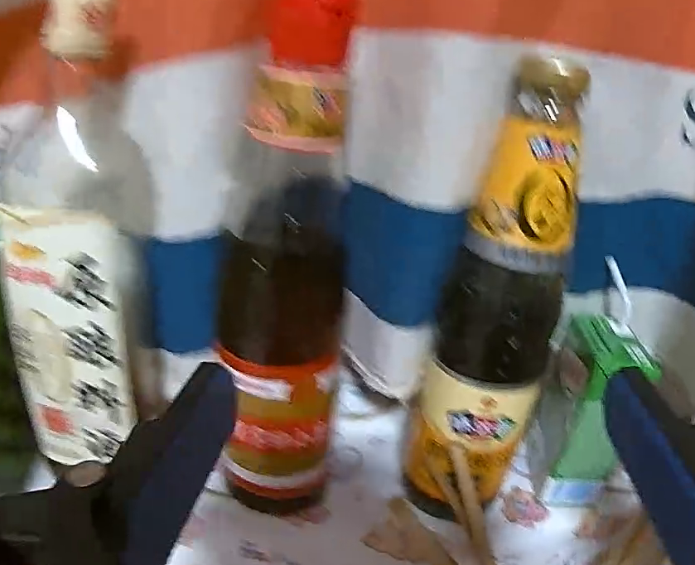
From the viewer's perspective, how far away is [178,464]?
0.299ft

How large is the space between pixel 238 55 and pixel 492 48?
10.8 centimetres

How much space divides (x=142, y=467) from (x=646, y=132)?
0.922ft

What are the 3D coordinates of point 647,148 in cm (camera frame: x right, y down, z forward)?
(16.9, -7.4, 24.4)

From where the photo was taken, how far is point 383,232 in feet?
0.808

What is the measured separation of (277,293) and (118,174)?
0.084 meters

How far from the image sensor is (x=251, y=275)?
0.214m

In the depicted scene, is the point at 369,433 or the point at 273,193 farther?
the point at 369,433

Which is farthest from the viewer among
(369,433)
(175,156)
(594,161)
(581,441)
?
(369,433)

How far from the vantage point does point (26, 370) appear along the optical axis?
21.1cm

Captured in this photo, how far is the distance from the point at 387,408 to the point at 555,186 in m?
0.203

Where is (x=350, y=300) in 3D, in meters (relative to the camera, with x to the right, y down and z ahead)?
(0.002, 0.010, 0.288)

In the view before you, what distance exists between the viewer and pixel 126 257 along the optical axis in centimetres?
20.7

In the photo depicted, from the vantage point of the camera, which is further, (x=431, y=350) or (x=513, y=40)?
(x=431, y=350)

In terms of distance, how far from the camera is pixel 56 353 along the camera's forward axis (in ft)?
0.677

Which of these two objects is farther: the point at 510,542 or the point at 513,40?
the point at 510,542

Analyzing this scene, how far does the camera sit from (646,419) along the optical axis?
9.2cm

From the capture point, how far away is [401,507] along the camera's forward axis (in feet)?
0.906

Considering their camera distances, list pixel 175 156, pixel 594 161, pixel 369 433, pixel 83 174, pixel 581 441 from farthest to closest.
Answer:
pixel 369 433
pixel 581 441
pixel 594 161
pixel 175 156
pixel 83 174

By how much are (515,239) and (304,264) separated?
9.0 cm

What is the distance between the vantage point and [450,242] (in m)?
0.234

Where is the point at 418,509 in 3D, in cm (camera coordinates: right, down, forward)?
(3.8, 13.3, 27.5)

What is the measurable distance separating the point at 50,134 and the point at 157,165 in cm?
5.2
